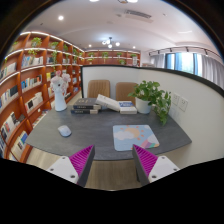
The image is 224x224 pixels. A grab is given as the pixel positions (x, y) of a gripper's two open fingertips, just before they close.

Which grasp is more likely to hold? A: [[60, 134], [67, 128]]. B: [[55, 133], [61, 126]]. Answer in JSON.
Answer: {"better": "A", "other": "slips"}

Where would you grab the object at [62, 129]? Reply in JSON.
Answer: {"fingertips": [[61, 136], [70, 128]]}

